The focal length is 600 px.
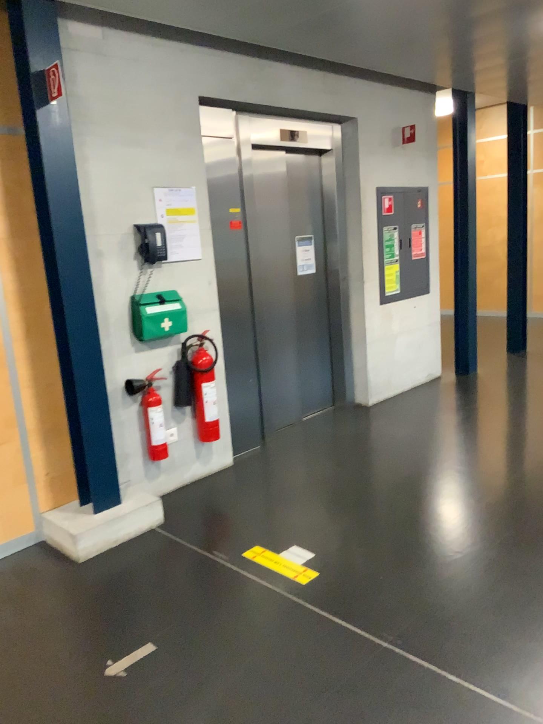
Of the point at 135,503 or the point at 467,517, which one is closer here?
the point at 467,517

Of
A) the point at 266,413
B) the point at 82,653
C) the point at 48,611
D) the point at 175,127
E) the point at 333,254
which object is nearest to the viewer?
the point at 82,653

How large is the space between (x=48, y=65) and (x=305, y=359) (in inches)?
114

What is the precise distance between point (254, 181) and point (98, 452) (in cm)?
219

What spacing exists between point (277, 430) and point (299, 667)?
8.49 ft

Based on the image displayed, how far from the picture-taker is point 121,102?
3.22 meters

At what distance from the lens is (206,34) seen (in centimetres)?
349

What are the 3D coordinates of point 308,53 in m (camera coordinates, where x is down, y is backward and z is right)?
(-1.95, -3.92, 0.25)

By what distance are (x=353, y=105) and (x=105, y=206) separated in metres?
2.35

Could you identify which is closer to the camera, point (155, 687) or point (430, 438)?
point (155, 687)

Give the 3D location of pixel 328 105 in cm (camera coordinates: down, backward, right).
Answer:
(-183, -443, 42)

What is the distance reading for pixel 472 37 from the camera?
3.72 m

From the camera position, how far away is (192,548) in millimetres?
2932

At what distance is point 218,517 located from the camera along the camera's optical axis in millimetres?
3248

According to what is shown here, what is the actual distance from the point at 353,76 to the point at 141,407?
294 cm

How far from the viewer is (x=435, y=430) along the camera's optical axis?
14.2 feet

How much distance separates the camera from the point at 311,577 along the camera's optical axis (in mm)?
2629

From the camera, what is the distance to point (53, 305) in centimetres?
299

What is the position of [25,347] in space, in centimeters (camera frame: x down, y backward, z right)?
(-3, -302, -123)

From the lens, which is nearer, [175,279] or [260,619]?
[260,619]

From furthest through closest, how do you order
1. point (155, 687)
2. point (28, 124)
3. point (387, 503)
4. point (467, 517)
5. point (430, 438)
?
point (430, 438) → point (387, 503) → point (467, 517) → point (28, 124) → point (155, 687)

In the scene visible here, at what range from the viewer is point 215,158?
150 inches

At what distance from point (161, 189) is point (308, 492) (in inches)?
76.2
